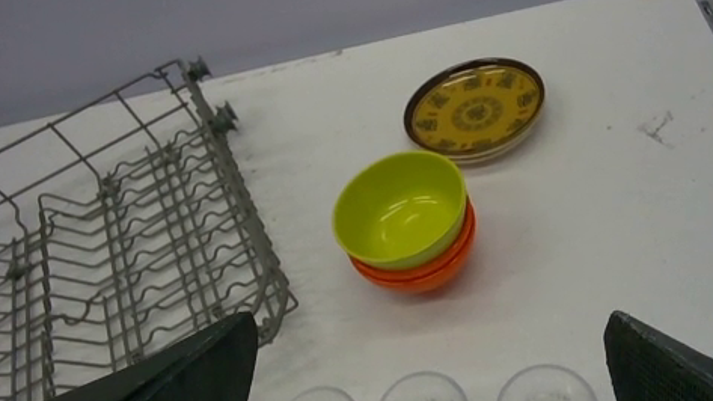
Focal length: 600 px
end effector tip to the lime-yellow bowl at (400, 211) distance ... 37.4 cm
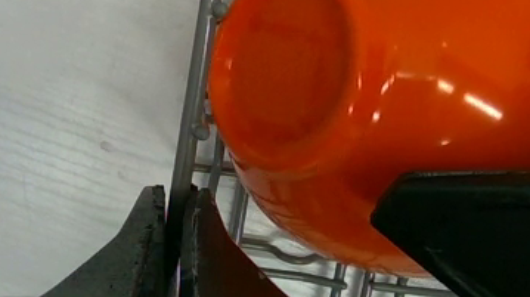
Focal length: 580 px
end effector tip to the orange bowl at (421, 36) distance ... 7.5 cm
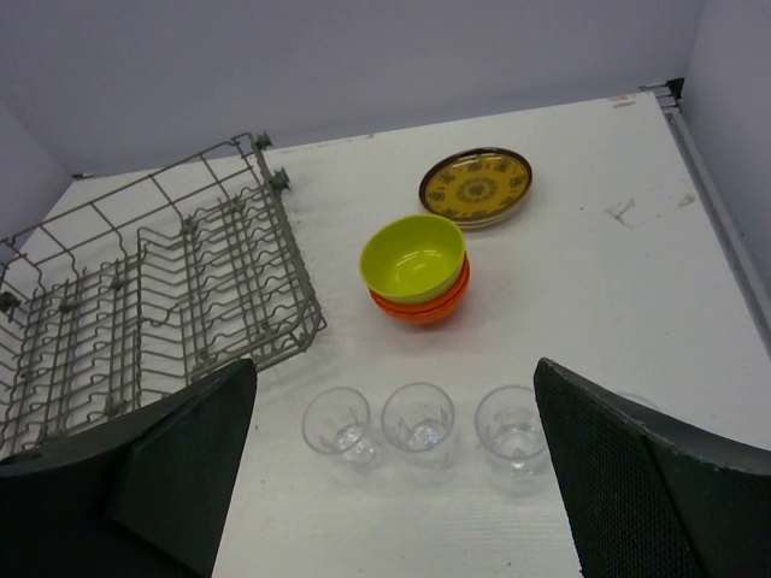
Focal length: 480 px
end effector tip to the lime-yellow bowl at (411, 264) distance ... 38.8 cm
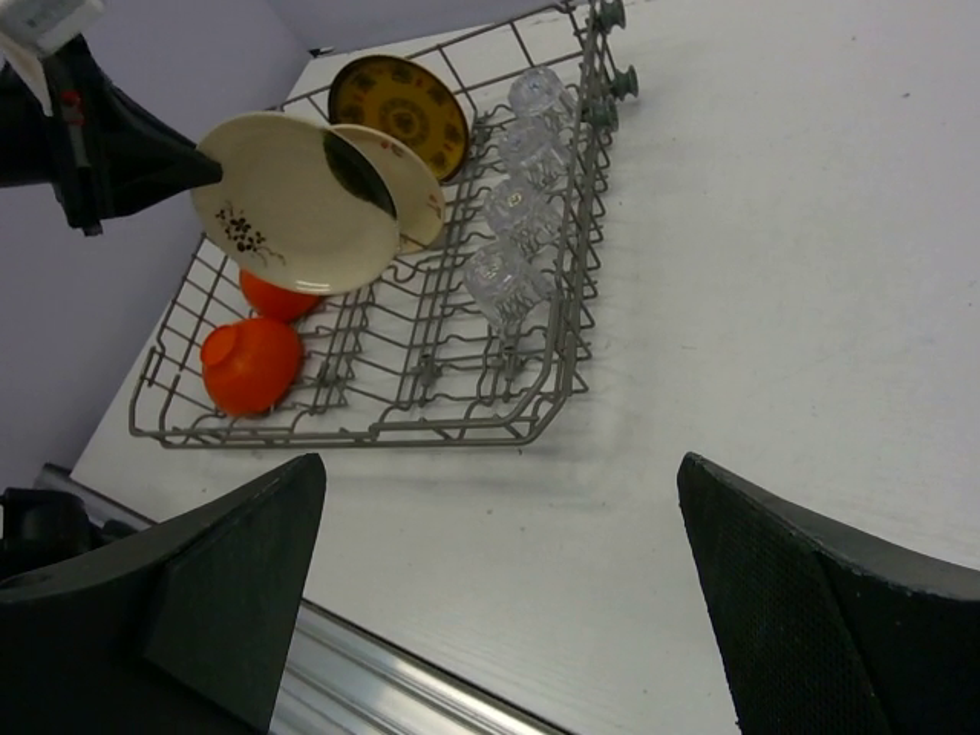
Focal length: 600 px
end effector tip to the dish rack at (406, 368) distance ... 41.8 cm
